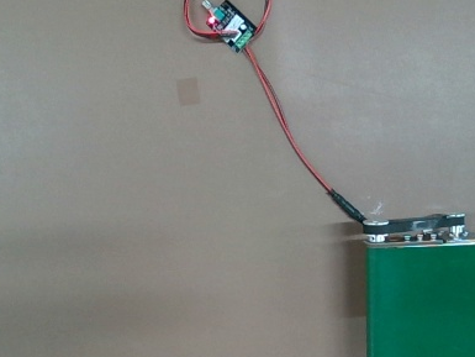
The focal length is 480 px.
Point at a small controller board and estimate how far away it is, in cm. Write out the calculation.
Position in the image: (227, 19)
Edge pixels: (207, 0), (248, 41)
Size in pixels = sqrt((248 - 207)**2 + (41 - 0)**2) = 58 px
Actual size ~ 6.5 cm
Distance from the camera = focal length * actual size / size in pixels = 480 * 6.5 / 58 = 53.8 cm
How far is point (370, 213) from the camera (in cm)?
56.9
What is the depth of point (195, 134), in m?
0.55
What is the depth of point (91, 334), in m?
0.58
